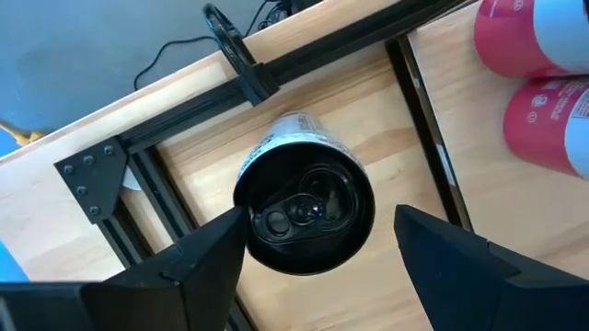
Seen from the camera, does reaching the black-topped can at pixel (304, 188) from its right put the hand between the pink can at pixel (530, 31) and the black-topped can at pixel (304, 188)?
yes

Say someone nudges the pink can at pixel (530, 31) straight away from the middle of the picture. Would it slide right or left?
right

In a Cartesian frame with y pointing up over the image, would subtracting the y of the pink can at pixel (530, 31) from the y of the black-topped can at pixel (304, 188) give a negative or positive number?
negative

